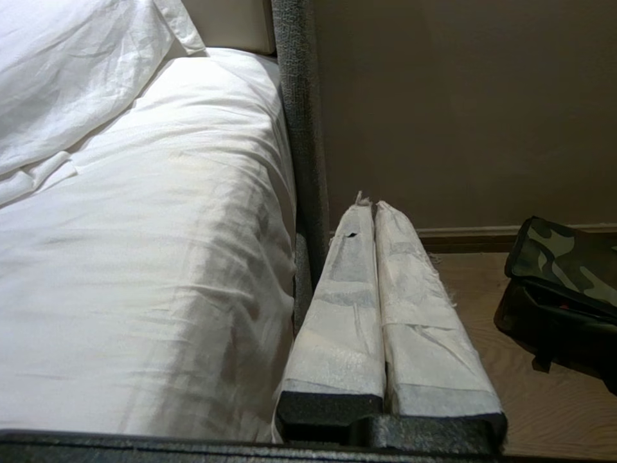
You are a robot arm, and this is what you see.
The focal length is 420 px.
The spot at [398, 58] vs the spot at [540, 188], which is nearer the lens?
I'd say the spot at [398, 58].
Which is farther away in this picture, the spot at [599, 44] or the spot at [528, 192]?
Probably the spot at [528, 192].
the depth at the spot at [540, 50] in inches?
Looks like 30.0 in.
What's the depth to the spot at [483, 48] in inches?
Roughly 30.3 in.
Camera distance of the spot at [435, 127] in inches?
Roughly 34.5 in from the viewpoint.
